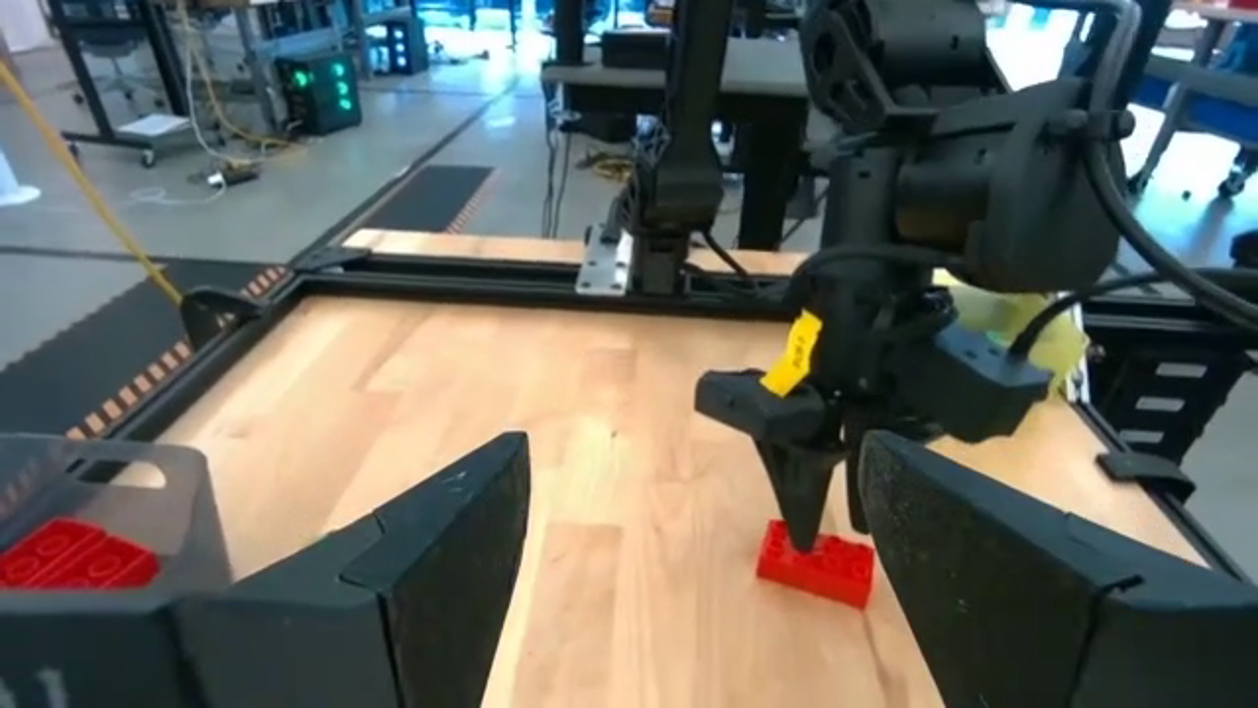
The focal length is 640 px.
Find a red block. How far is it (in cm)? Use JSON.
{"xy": [832, 571], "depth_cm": 36.2}
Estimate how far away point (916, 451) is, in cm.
9.4
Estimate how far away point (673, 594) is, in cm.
36.7
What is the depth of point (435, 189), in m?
3.412
